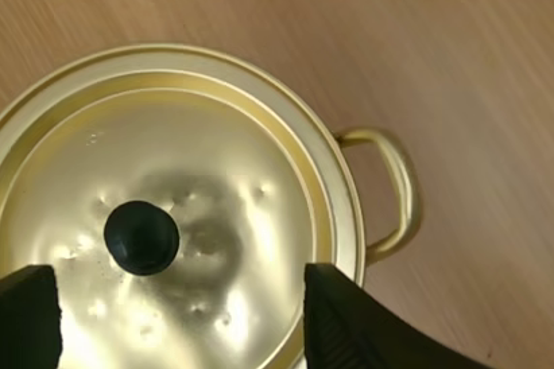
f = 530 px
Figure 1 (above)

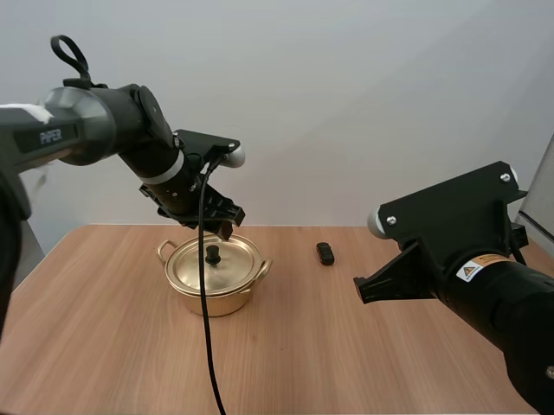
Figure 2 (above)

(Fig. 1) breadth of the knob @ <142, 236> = 0.028 m
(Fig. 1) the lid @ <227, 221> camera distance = 0.211 m
